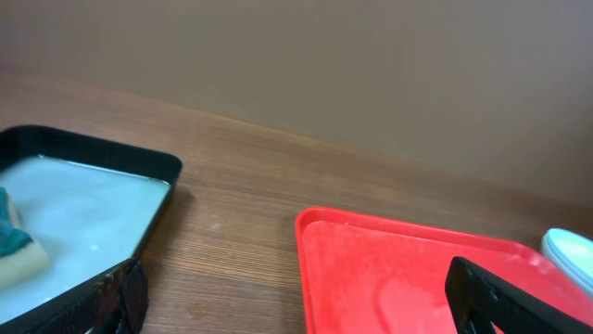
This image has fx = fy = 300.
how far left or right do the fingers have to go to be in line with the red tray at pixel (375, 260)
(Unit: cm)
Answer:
right: 9.7 centimetres
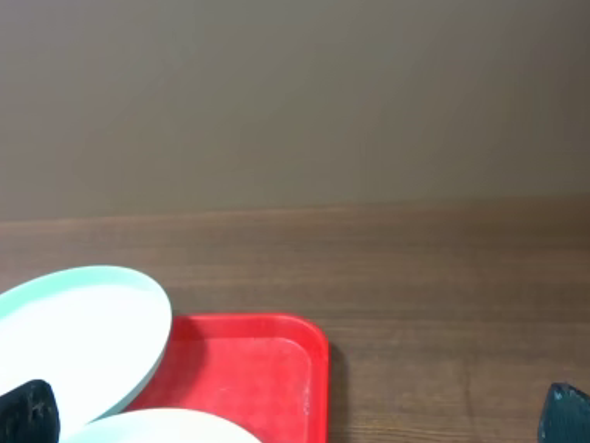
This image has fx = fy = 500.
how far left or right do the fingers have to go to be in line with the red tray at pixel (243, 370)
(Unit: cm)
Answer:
left: 4.1 centimetres
